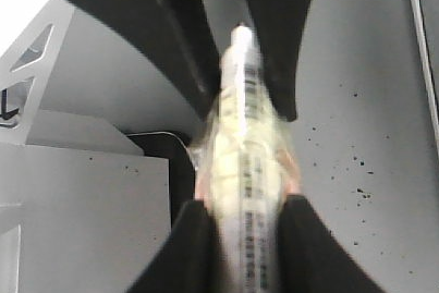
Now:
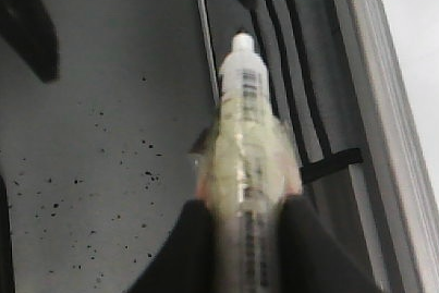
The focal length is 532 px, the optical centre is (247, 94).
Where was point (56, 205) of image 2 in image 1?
hidden
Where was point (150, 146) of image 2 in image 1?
[362, 163]
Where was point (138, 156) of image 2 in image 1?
[349, 172]
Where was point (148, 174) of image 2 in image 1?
[360, 192]
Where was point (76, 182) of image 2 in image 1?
hidden
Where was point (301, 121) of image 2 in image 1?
out of view
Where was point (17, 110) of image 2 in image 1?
hidden
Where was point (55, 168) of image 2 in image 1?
hidden
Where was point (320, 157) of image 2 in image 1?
out of view
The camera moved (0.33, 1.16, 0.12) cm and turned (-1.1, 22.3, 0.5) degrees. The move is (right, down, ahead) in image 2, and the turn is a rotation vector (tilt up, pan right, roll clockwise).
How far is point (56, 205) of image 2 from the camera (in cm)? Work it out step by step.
Same point in image 1: hidden, so can't triangulate
Estimated depth ≈ 100.5 cm
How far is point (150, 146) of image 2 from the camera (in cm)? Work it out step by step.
Same point in image 1: (362, 163)
Lens distortion: small
Corrected for the turn = (362, 163) rotated by (1.1, -22.3, -0.5) degrees = (153, 152)
Parallax in y = 152 − 146 = 6 px, too small to triangulate
Estimated depth ≈ 108.9 cm
